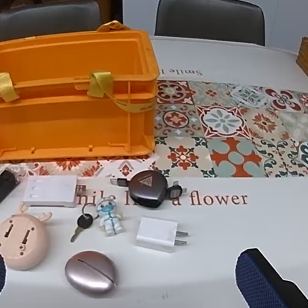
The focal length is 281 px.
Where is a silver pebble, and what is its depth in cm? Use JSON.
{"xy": [91, 275], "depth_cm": 29.3}
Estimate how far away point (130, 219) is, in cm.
36.9
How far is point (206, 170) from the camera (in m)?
0.425
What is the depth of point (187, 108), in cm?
53.7
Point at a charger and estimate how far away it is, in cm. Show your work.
Location: (159, 234)
Edge pixels: (159, 250), (165, 219)
Span in pixels = √((165 - 159)² + (250 - 219)²) = 32 px
Physical span ≈ 3.9 cm
Distance = focal length × physical span / span in pixels = 281 × 3.9 / 32 = 34.2 cm
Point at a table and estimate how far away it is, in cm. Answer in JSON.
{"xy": [207, 304], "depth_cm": 28.6}
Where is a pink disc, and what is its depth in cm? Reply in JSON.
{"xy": [21, 238], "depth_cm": 31.2}
